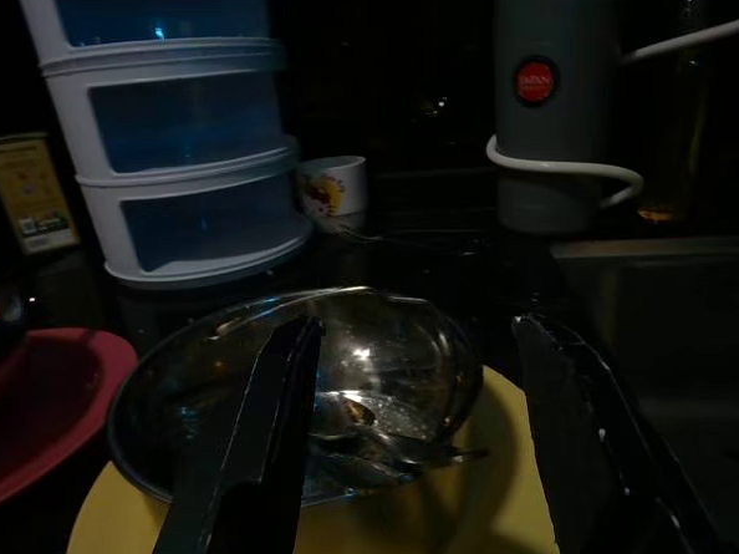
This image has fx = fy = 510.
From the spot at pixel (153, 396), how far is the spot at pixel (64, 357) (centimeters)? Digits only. 19.6
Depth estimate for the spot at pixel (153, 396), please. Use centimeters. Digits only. 22.7
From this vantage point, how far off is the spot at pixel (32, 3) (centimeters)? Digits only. 42.2
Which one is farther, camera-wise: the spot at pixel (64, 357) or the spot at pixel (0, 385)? spot at pixel (64, 357)
